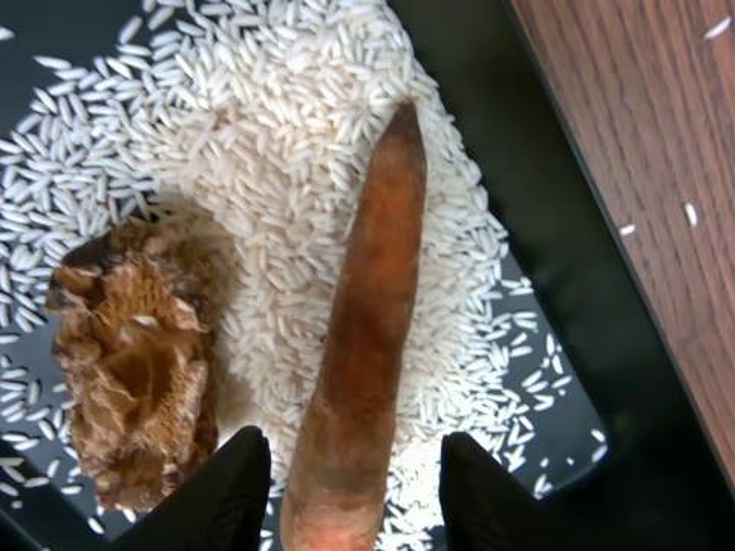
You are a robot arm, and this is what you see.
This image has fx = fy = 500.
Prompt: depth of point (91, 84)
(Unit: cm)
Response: 11.1

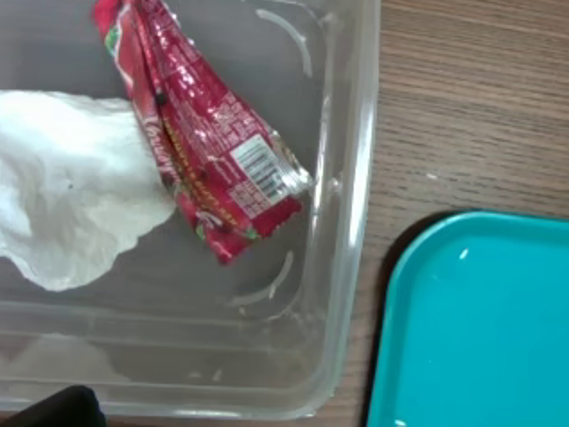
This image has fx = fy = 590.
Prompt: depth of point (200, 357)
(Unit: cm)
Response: 31.0

